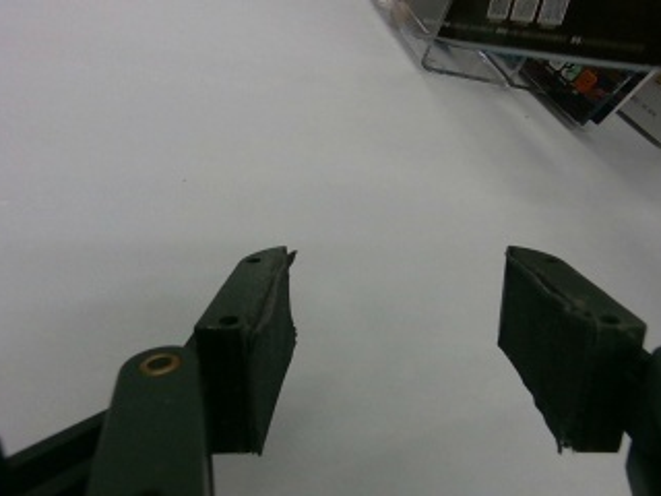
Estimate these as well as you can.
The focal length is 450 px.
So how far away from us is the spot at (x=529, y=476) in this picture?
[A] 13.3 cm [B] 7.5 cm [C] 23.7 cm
A
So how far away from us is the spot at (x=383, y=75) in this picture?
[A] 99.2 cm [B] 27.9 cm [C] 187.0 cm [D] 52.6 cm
B
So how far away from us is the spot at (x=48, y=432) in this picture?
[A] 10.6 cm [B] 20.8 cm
A
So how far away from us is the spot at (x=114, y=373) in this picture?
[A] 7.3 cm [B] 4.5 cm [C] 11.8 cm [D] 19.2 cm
C
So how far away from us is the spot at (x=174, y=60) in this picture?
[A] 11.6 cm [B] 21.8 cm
B
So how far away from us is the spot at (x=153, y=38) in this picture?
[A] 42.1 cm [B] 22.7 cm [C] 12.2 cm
B
